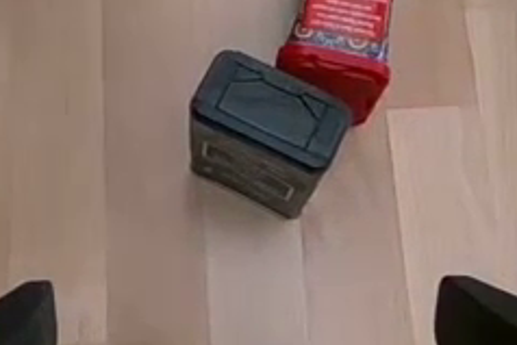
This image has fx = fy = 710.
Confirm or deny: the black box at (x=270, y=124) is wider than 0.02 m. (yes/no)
yes
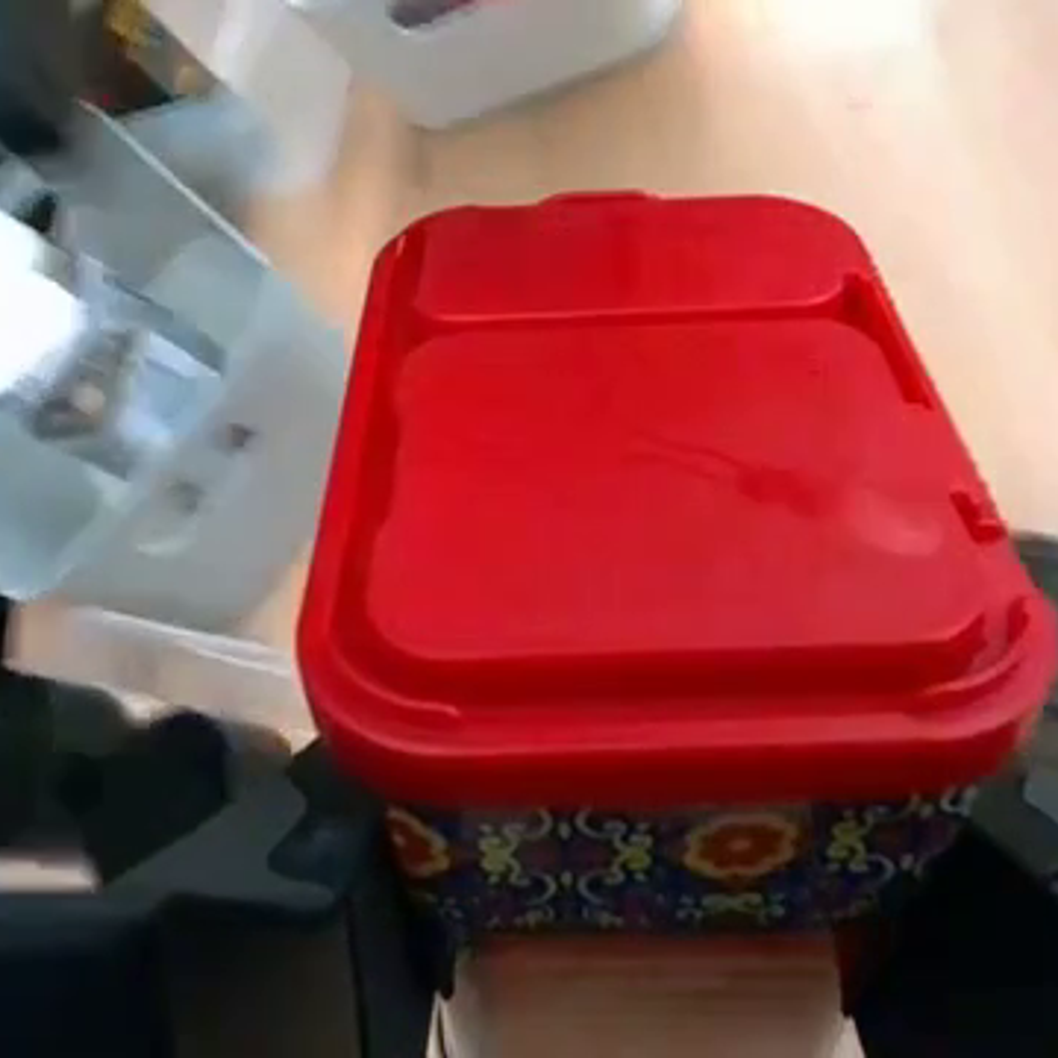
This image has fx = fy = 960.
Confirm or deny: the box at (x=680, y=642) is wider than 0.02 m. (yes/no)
yes
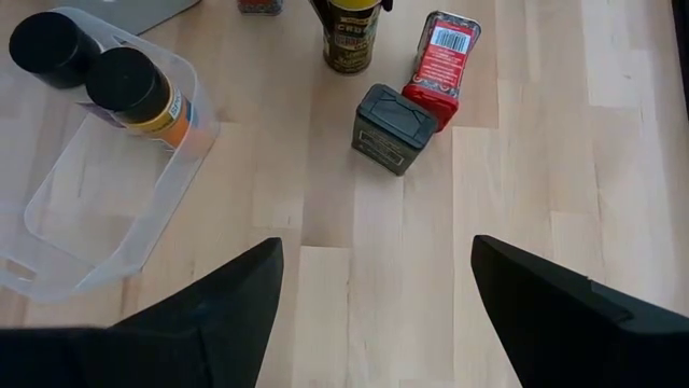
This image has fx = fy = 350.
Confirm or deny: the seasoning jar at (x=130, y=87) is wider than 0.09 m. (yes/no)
no
